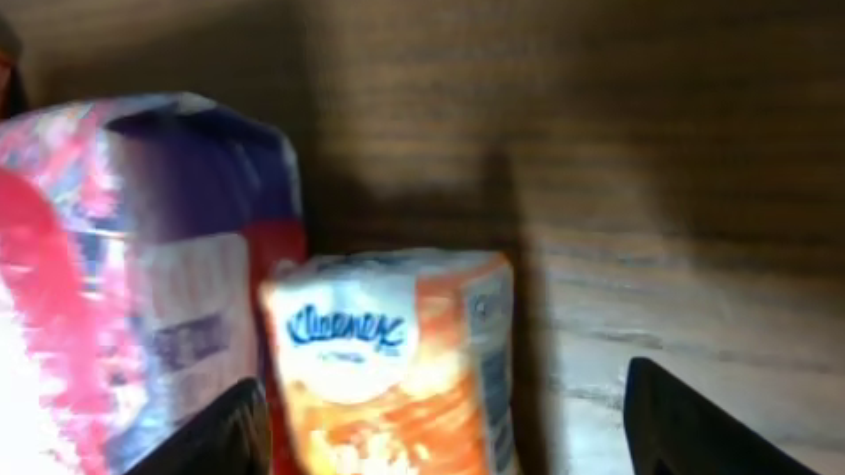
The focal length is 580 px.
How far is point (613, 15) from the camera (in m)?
0.118
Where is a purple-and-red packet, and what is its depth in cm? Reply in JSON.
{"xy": [62, 300], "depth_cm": 11.6}
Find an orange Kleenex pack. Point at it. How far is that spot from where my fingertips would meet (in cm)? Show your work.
Where the fingertips would meet: at (429, 419), depth ≈ 9.5 cm
Orange Kleenex pack: at (390, 406), depth ≈ 11.5 cm
Forward = object depth − fingertip depth = 11.5 − 9.5 = 2.0 cm
Right of the fingertips ≈ -0.8 cm
Down from the fingertips ≈ 0.5 cm
Straight-line distance = √(forward² + right² + down²) = √(2.0² + (-0.8)² + 0.5²) = 2.2 cm
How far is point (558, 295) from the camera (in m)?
0.131
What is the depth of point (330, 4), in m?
0.147
